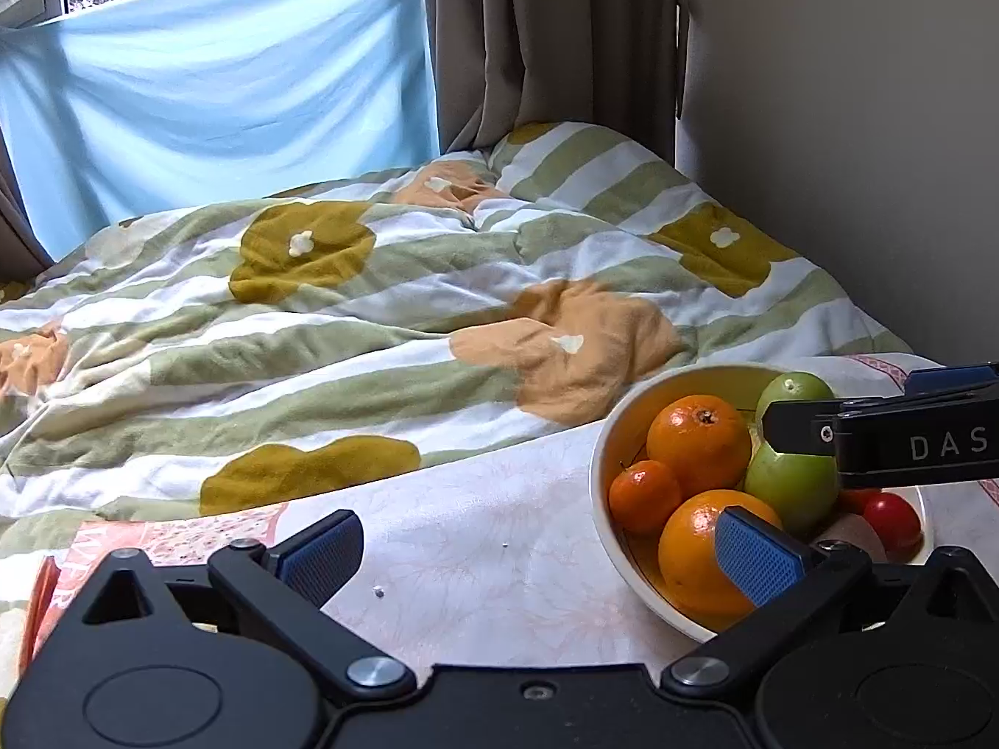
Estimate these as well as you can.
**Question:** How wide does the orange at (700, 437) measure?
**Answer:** ~5.6 cm.

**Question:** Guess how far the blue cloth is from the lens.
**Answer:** ~107.0 cm.

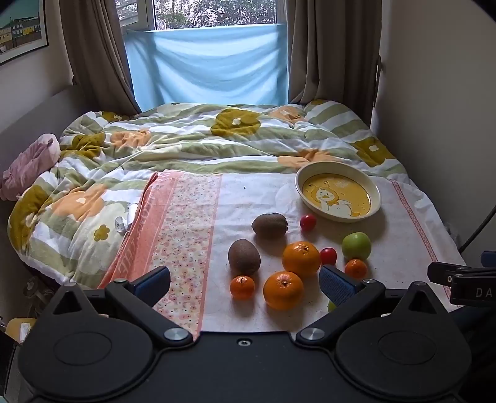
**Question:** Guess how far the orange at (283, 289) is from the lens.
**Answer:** ~30.7 cm.

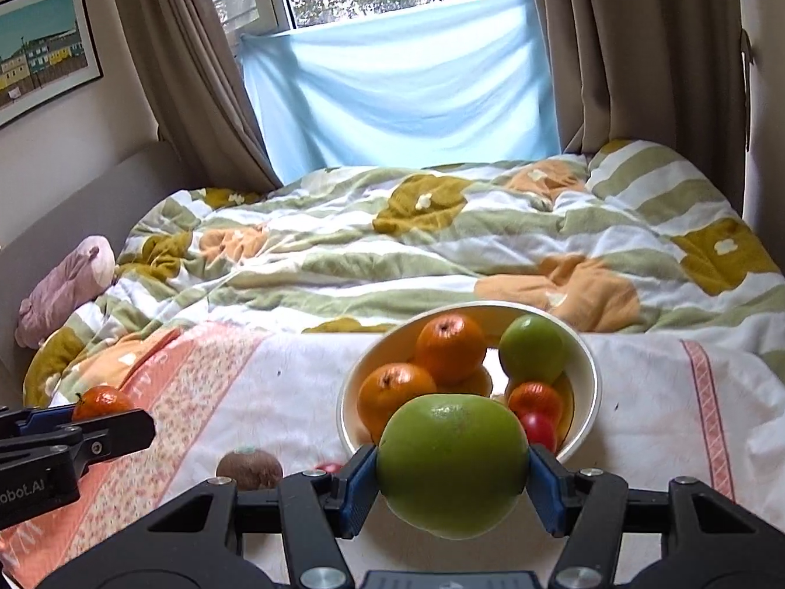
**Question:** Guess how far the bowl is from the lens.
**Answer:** ~32.3 cm.

